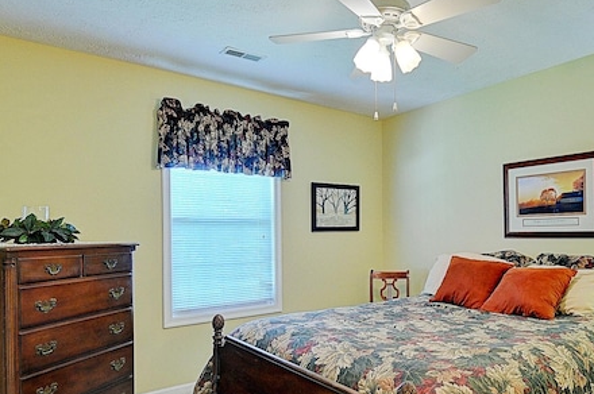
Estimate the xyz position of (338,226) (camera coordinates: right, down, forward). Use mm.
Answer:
(440, 309, 4704)

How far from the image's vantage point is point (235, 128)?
13.2ft

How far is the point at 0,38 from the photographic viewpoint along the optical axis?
3197mm

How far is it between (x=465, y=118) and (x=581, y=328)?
95.0 inches

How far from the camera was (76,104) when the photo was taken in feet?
11.2

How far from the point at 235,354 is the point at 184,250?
1.57m

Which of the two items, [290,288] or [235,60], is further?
[290,288]

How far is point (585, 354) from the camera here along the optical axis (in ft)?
6.44

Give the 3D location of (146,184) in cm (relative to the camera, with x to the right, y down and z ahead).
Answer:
(-116, -9, 368)

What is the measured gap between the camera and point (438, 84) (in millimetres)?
3882

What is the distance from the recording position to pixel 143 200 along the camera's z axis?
12.0 ft

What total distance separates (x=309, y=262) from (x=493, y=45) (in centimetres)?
255

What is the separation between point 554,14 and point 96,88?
3.12 m

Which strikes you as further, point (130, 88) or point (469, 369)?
point (130, 88)

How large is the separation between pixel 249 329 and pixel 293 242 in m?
1.90

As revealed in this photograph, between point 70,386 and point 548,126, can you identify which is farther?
point 548,126

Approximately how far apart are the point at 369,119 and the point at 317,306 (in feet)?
6.99

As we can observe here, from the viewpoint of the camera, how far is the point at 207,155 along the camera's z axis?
3856 mm

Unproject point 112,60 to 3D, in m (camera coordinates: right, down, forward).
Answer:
(-1.35, -1.00, 3.58)

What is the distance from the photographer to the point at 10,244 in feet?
8.15

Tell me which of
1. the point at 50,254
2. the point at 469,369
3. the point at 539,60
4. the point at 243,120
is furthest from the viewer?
the point at 243,120

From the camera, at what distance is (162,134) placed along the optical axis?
368cm

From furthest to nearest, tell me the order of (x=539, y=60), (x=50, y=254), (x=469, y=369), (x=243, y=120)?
(x=243, y=120), (x=539, y=60), (x=50, y=254), (x=469, y=369)
